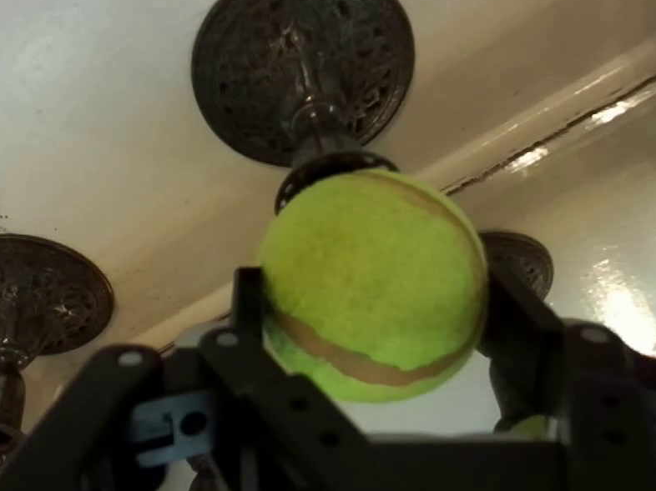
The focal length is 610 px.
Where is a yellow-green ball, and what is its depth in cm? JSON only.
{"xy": [375, 305], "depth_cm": 14.7}
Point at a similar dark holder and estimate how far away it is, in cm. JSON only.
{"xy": [18, 298], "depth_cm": 31.0}
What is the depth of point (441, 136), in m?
0.28
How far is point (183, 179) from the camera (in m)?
0.29
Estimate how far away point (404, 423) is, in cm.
43.3
